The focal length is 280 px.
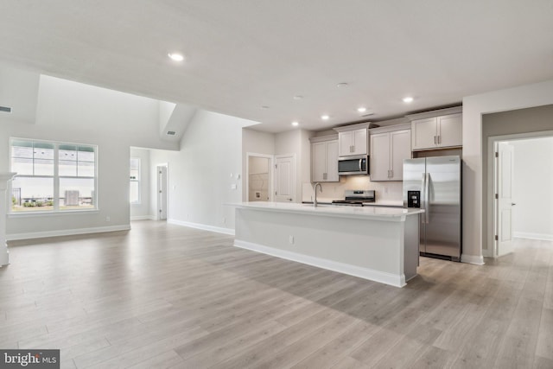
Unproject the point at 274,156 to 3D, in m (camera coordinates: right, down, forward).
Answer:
(-0.06, -0.75, 7.56)

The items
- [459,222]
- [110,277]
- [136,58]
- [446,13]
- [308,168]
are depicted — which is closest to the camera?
[446,13]

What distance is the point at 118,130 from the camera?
7824 millimetres

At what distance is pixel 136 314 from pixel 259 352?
135 cm

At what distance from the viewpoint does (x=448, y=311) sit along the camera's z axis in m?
2.72

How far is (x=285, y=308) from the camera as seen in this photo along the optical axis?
2771mm

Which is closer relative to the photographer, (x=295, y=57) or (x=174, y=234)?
(x=295, y=57)

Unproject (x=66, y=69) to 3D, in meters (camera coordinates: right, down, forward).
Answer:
(-2.58, -1.41, 3.41)

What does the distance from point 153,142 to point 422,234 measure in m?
7.59

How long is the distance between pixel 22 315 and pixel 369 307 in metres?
3.31

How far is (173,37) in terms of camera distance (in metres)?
2.67

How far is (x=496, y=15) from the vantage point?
2.34 metres

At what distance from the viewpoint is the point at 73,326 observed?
7.94 ft

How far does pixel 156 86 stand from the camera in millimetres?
4000

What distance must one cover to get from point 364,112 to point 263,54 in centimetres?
310

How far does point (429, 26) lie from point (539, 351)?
2.77m

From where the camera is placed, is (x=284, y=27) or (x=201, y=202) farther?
(x=201, y=202)

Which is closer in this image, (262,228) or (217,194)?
(262,228)

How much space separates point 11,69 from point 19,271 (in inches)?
152

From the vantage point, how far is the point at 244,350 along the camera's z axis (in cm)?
206

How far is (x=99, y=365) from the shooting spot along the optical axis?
1867mm

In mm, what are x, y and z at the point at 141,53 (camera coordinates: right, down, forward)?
(-1450, -1409, 2986)

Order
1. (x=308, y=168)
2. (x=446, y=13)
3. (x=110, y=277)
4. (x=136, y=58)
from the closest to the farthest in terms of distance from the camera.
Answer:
(x=446, y=13), (x=136, y=58), (x=110, y=277), (x=308, y=168)
